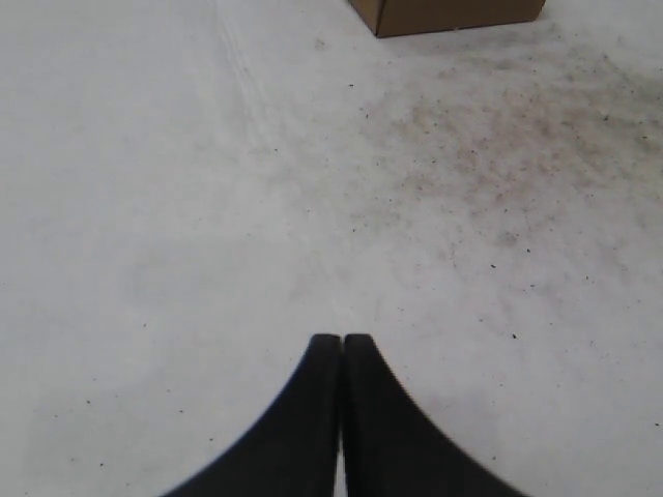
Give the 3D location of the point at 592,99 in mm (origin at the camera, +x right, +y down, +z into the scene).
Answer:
(183, -89, 365)

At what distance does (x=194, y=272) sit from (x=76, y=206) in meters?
0.069

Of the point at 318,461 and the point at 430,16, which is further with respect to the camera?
the point at 430,16

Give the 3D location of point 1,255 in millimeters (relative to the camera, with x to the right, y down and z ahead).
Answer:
(-142, 12, 222)

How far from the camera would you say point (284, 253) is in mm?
242

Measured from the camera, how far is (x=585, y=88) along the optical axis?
0.374 metres

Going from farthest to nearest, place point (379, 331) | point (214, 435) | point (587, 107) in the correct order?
1. point (587, 107)
2. point (379, 331)
3. point (214, 435)

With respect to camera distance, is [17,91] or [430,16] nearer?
[17,91]

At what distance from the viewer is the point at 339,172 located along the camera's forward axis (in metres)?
0.284

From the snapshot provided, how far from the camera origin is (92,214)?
242mm

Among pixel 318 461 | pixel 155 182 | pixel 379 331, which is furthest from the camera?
pixel 155 182

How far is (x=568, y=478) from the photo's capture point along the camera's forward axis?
19.1cm

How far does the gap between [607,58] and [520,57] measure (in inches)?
2.96

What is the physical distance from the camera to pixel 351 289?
0.234m

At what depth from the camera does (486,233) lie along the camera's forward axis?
267 millimetres

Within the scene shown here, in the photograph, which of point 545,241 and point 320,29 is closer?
point 545,241

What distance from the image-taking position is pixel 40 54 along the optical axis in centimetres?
31.9

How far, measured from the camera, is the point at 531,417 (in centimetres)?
20.5

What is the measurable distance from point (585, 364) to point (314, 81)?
0.749 feet

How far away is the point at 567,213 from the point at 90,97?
0.911 feet

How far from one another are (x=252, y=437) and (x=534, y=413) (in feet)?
0.546

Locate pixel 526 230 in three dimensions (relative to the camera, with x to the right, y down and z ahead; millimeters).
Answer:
(103, 2, 273)

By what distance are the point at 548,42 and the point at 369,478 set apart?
1.400 feet
